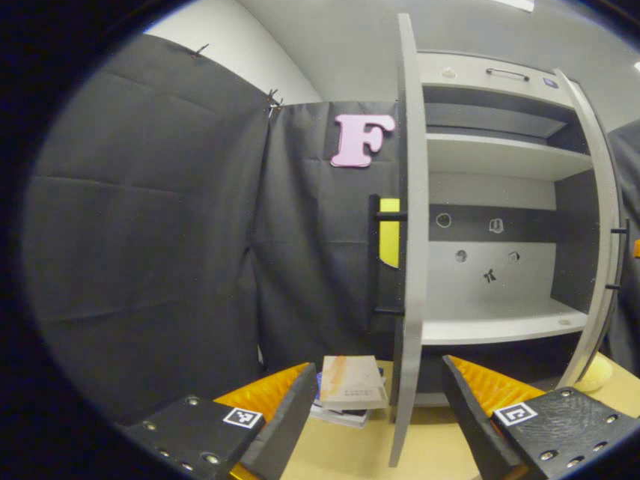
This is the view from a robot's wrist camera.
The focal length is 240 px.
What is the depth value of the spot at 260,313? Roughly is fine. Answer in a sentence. The depth is 1024 mm.
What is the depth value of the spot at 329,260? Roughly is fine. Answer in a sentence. The depth is 1000 mm.
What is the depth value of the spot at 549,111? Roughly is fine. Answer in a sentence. The depth is 321 mm.
